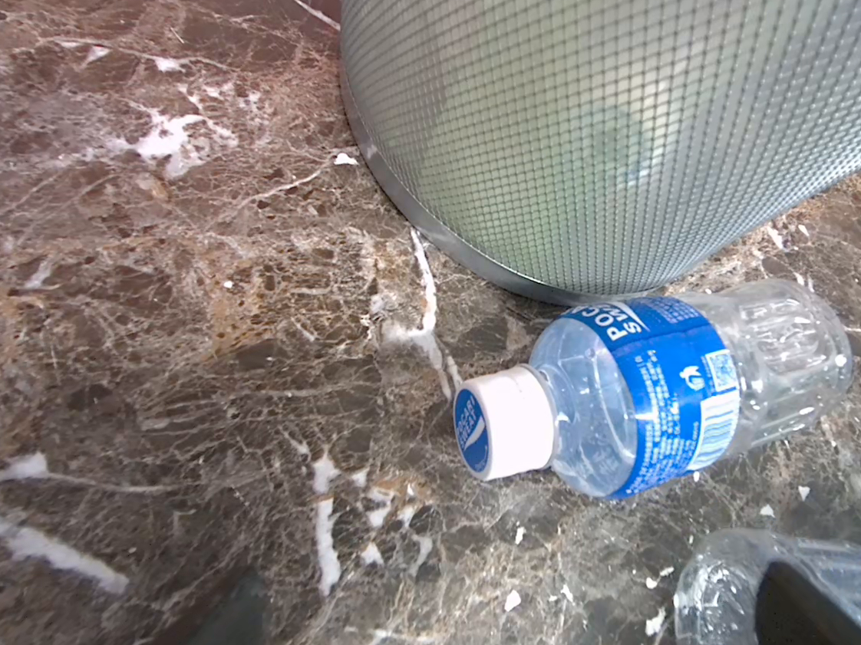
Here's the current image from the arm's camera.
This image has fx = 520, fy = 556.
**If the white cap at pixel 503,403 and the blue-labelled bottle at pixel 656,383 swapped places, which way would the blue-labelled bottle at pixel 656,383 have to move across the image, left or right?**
left

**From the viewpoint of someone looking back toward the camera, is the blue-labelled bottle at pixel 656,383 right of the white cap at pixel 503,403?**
no

